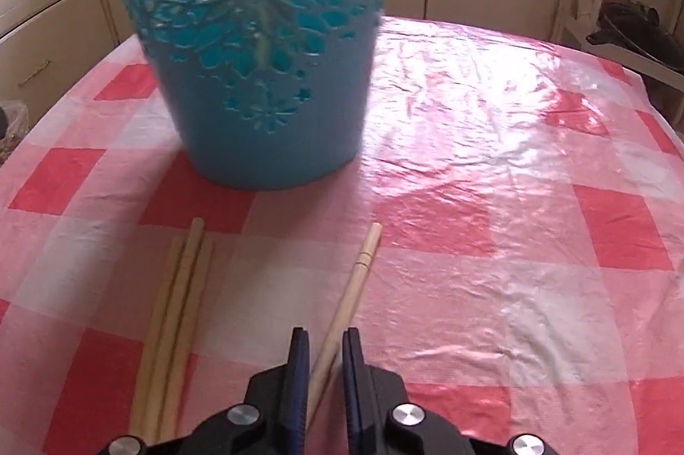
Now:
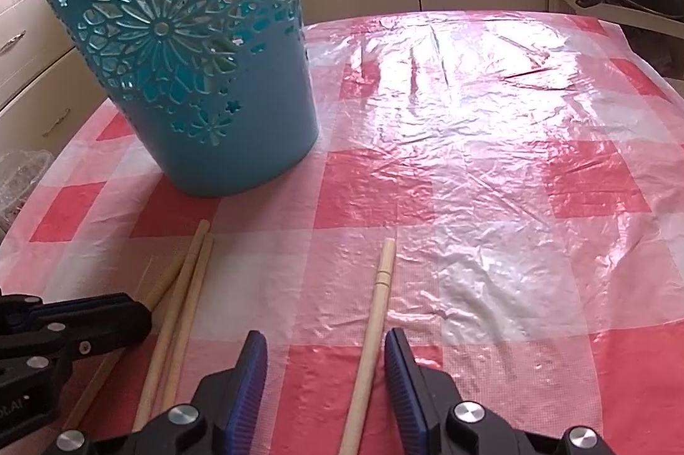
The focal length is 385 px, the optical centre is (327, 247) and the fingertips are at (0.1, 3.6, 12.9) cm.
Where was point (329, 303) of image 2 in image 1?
[396, 334]
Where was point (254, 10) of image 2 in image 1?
out of view
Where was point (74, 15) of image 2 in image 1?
out of view
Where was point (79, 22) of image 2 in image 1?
out of view
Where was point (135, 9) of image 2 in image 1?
out of view
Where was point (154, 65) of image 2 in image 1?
[229, 26]
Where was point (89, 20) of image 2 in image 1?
out of view
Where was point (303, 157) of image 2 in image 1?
[349, 162]
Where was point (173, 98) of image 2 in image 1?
[237, 71]
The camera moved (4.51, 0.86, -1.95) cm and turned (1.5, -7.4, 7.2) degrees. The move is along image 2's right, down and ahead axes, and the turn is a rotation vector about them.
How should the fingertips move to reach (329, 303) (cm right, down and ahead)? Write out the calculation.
Same point in image 1: (396, 334)
Lens distortion: small
With the camera's turn undone = (396, 334) rotated by (-1.5, 7.4, -7.2) degrees = (461, 335)
Parallax in x = 461 − 329 = 132 px
Pixels from centre = 461 − 327 = 134 px
Depth = (focal length × move right − pixels from centre × move ahead) / parallax = (385 × 4.51 − 134 × (-1.95)) / 132 = (1736.35 − (-261.3)) / 132 = 1997.65 / 132 = 15.1 cm
Right of the camera = (x − centre x) × depth / focal length = (329 − 327) × 15.1 / 385 = 0.1 cm
Down from the camera = (y − centre y) × depth / focal length = (303 − 247) × 15.1 / 385 = 2.2 cm
From the fingertips = (right, down, depth) − fingertips = (0.1, 2.2, 15.1) − (0.1, 3.6, 12.9) = (0.0, -1.4, 2.2) cm
Between the fingers? no
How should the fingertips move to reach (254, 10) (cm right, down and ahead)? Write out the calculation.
Same point in image 1: out of view, so can't triangulate
Estimated depth ≈ 13.8 cm
Right of the camera ≈ -3.1 cm
Down from the camera ≈ -10.0 cm
From the fingertips = (right, down, depth) − fingertips = (-3.1, -10.0, 13.8) − (0.1, 3.6, 12.9) = (-3.2, -13.6, 0.9) cm
Between the fingers? no
